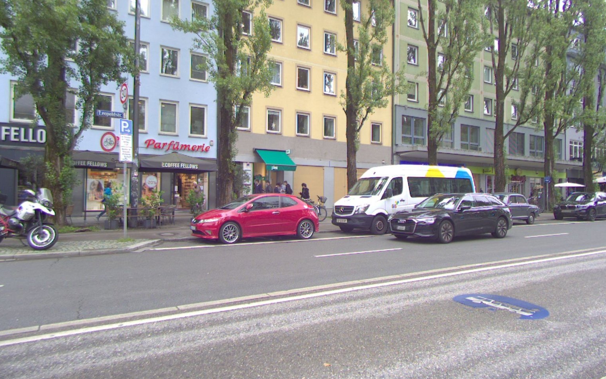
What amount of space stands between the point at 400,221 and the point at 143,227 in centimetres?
901

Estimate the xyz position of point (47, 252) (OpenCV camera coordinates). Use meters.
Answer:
(-5.80, 1.39, 8.52)

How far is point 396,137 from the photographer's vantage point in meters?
30.8

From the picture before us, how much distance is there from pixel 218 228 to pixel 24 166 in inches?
327

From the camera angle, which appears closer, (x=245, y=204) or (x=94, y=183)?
(x=245, y=204)

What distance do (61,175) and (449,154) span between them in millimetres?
28931

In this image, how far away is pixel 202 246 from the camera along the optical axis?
9832mm

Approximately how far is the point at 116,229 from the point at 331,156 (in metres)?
17.2

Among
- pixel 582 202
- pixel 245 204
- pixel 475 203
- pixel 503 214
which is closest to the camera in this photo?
pixel 245 204

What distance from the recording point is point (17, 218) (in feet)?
29.2

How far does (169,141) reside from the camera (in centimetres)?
2115

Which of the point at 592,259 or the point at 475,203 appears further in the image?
the point at 475,203

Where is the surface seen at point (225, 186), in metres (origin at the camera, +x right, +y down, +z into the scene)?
(-3.35, -0.12, 16.62)

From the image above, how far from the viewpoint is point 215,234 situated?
36.0ft

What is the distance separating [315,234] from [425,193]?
5.24 metres

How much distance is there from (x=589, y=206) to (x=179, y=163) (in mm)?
23169

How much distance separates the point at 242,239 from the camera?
1155cm

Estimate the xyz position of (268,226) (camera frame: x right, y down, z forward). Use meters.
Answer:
(-1.07, 1.08, 11.93)

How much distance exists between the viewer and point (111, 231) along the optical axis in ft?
40.6

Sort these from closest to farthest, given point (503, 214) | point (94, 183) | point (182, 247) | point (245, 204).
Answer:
point (182, 247) → point (245, 204) → point (503, 214) → point (94, 183)

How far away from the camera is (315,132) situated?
26.8 m

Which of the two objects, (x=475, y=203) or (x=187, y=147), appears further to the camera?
(x=187, y=147)

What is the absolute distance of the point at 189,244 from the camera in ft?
32.8
